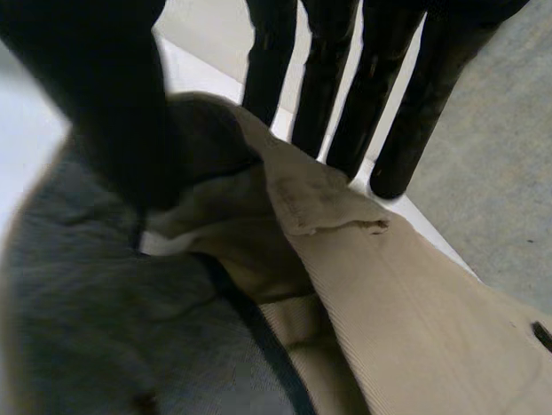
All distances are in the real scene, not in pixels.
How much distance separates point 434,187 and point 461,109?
0.175 metres

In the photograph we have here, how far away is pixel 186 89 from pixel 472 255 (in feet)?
1.820

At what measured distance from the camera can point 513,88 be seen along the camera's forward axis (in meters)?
0.653

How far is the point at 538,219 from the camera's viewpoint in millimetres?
563

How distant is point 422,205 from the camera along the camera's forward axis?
72.8cm

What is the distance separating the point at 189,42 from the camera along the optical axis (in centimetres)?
55.0

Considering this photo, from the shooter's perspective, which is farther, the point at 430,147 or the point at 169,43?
the point at 430,147

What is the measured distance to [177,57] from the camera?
517 millimetres

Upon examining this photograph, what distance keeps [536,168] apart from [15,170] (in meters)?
0.712

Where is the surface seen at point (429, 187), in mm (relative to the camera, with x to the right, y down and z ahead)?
(321, -43, 731)

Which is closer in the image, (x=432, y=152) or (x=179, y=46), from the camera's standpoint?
(x=179, y=46)

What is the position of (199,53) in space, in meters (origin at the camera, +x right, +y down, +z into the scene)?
(-0.124, -0.249, 0.561)

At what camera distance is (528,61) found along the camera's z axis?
64.5cm

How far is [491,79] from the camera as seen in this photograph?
69.2 centimetres

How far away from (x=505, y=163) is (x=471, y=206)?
94 millimetres

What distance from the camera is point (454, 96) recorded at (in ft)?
2.445

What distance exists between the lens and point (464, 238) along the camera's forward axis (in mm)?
645

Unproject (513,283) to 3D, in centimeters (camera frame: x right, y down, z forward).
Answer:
(38.6, 12.3, 56.5)

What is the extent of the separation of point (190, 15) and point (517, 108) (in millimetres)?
597

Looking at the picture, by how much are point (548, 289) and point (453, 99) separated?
42.1 cm
